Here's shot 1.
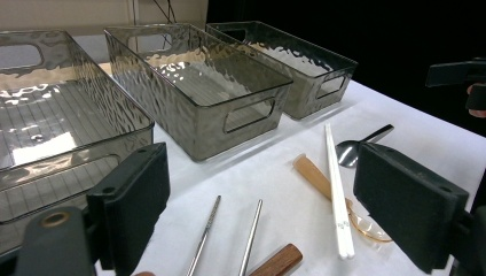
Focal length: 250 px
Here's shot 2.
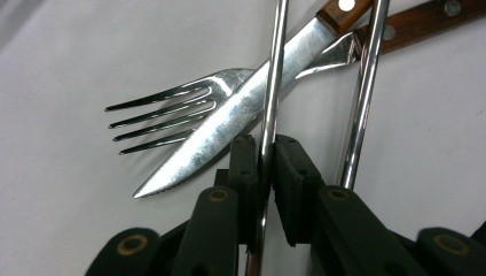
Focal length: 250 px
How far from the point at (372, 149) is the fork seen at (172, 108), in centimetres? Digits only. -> 9.0
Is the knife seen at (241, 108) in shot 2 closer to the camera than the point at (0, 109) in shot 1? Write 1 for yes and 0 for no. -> 1
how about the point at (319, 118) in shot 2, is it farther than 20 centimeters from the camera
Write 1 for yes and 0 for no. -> 0
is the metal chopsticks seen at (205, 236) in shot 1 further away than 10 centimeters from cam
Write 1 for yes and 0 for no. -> 1
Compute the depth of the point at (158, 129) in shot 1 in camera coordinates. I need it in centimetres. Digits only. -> 32.7
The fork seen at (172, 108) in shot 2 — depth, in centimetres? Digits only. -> 10.8
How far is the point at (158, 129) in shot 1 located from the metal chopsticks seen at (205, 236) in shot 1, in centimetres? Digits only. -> 16.5
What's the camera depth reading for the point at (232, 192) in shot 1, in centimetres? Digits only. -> 26.5
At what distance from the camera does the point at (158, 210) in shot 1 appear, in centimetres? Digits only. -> 8.6
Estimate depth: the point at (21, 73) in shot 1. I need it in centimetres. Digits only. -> 33.7
